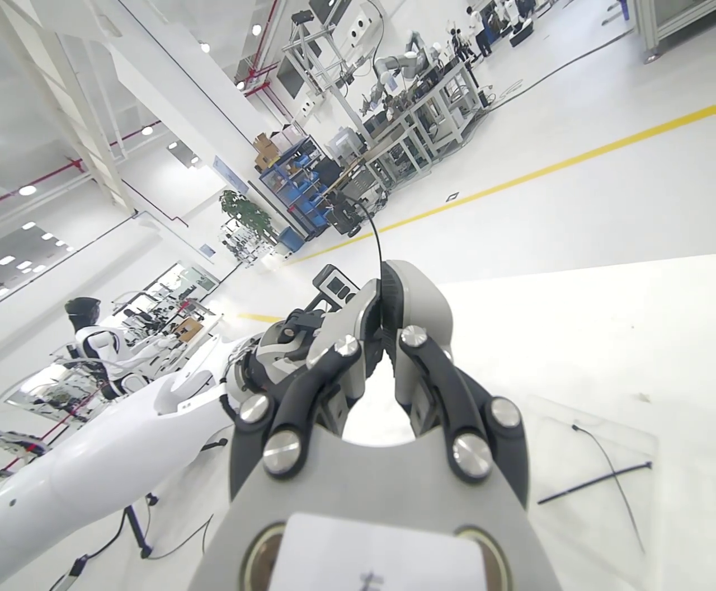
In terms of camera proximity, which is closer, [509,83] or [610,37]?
[610,37]

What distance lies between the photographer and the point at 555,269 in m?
1.23

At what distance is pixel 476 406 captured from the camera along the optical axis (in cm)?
7.2

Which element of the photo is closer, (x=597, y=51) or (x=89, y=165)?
(x=597, y=51)

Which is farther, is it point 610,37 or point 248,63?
point 248,63

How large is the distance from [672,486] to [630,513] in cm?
3.8

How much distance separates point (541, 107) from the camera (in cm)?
267.1

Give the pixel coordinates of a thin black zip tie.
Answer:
(376, 235)

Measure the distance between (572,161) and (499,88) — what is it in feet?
10.73

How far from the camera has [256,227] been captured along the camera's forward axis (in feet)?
17.23

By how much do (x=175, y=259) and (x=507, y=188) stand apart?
7043mm

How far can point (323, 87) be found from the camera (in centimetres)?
375.3

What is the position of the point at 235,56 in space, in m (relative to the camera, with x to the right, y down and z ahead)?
(-2.991, -4.573, 5.185)

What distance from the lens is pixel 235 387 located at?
0.24 m

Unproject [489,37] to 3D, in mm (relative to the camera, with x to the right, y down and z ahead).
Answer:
(2027, -4423, 4615)

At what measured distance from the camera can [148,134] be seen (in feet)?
17.98

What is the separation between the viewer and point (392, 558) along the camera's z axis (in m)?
0.05

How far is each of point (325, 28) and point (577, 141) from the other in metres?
3.98
